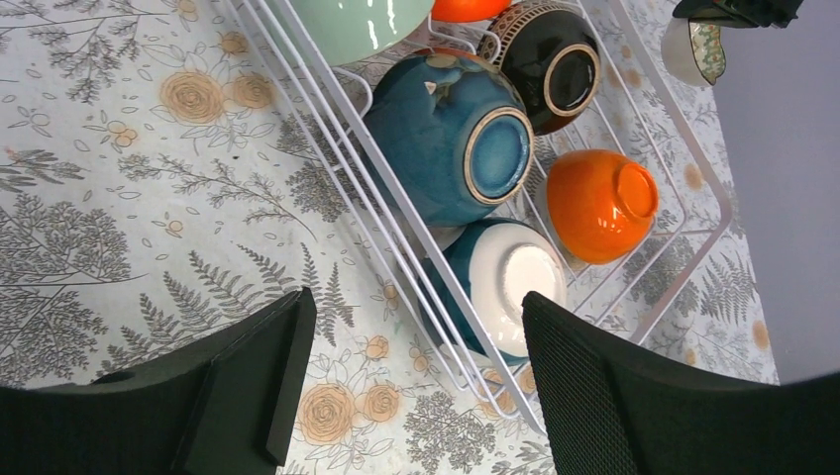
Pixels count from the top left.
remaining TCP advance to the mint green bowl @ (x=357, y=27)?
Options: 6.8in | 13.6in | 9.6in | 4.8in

6.8in

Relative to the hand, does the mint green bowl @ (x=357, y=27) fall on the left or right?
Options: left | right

left

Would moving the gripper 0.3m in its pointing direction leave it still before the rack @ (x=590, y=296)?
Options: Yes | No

No

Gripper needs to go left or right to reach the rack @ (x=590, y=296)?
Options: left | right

right

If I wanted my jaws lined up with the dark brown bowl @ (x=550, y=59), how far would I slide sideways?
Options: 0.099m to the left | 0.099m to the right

0.099m to the right

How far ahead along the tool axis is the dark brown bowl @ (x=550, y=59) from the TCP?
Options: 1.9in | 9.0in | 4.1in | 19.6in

9.0in

